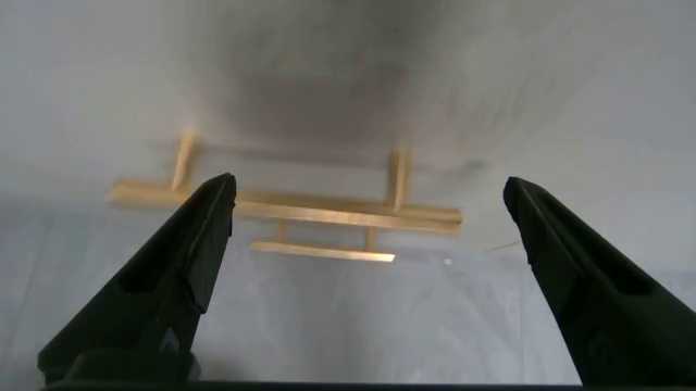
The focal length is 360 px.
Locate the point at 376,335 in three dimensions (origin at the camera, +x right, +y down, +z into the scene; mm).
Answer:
(46, 207, 521)

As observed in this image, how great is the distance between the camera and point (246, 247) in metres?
0.55

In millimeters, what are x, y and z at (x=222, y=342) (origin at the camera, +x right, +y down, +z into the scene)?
(-180, 218, 519)

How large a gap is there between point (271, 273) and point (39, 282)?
36.0cm

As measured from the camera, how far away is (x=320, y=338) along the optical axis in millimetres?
521

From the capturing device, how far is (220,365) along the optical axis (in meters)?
0.51

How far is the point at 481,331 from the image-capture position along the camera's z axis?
52.0 centimetres

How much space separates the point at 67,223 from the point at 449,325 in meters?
0.62

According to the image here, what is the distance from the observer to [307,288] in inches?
21.25

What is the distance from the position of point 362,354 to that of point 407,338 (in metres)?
0.07

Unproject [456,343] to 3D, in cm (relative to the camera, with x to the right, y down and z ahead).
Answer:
(16.1, 21.8, 51.6)

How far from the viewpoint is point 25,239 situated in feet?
1.86

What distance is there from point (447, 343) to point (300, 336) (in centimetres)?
21.4

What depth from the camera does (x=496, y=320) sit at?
0.53m

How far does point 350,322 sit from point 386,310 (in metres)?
0.06

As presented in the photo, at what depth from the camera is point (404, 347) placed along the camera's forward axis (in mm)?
516

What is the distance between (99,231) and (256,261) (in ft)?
0.85

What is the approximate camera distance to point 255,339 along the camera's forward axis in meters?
0.52
